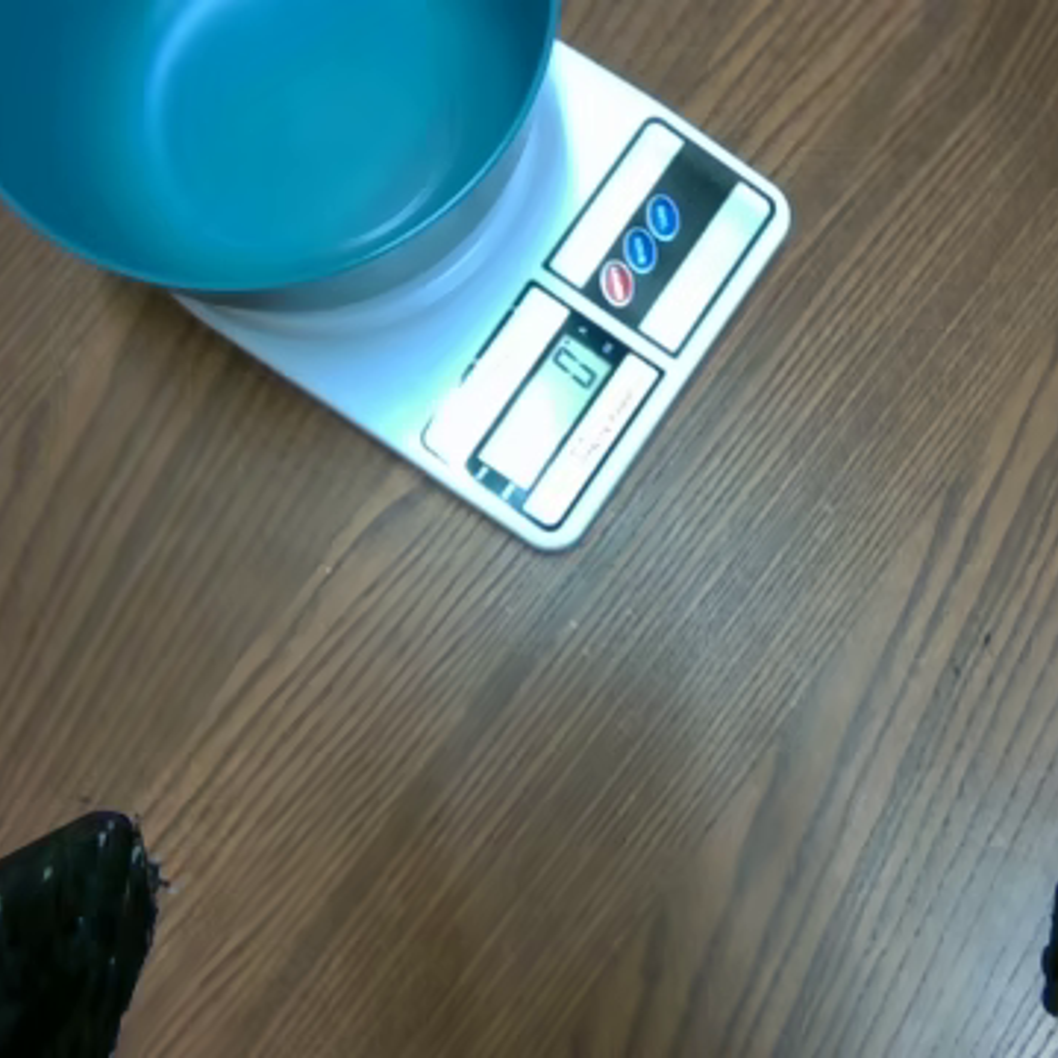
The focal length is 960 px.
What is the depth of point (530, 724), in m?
0.325
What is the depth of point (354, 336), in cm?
31.4
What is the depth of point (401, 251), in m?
0.247
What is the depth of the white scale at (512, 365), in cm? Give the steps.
Physical size: about 15.0 cm
Opposite edges: (371, 432), (614, 75)
Apparent size = sqrt((614 - 371)^2 + (432 - 75)^2) = 432 px
Depth = focal length * physical size / apparent size = 960 * 15.0 / 432 = 33.3 cm
